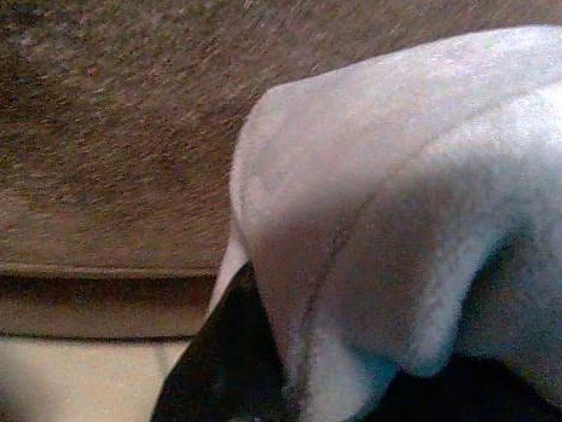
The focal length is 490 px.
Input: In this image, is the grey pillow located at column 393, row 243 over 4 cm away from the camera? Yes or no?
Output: Yes
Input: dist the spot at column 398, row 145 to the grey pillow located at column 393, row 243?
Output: About 1.2 cm
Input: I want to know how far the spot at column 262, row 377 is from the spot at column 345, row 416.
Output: About 1.2 cm
